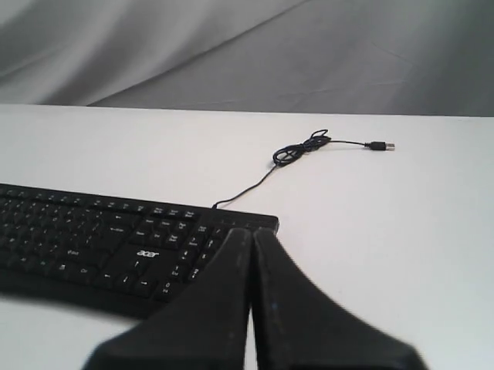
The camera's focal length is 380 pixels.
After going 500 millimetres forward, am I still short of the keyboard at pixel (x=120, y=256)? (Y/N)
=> N
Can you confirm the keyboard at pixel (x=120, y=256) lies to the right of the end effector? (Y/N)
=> N
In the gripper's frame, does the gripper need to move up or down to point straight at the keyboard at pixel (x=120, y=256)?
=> down
